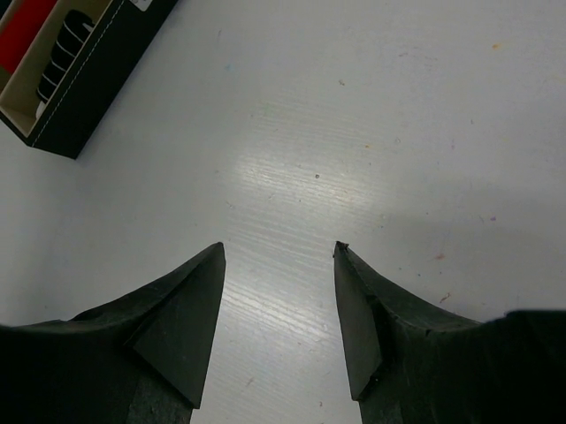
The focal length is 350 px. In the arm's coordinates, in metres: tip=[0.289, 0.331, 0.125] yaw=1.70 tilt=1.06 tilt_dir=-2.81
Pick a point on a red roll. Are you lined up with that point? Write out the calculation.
Red roll: pixel (16, 39)
Going straight down, the gripper lands at: (336, 257)
Error right in the image ≈ -0.296 m
Error up in the image ≈ 0.208 m
Image right, in the arm's axes = (cos(yaw), sin(yaw)) = (cos(1.70), sin(1.70)) = (-0.129, 0.992)
Image up, in the arm's axes = (-sin(yaw), cos(yaw)) = (-0.992, -0.129)
Move = error right × image right + error up × image up = -0.296 × (-0.129, 0.992) + 0.208 × (-0.992, -0.129) = (-0.168, -0.320) m
Target = tip + move = (0.289, 0.331) + (-0.168, -0.320) = (0.121, 0.011) m
Length of the move = √((-0.168)² + (-0.320)²) = 0.361 m
Lined up (within 0.02 m)? 0.361 ≥ 0.02, so no
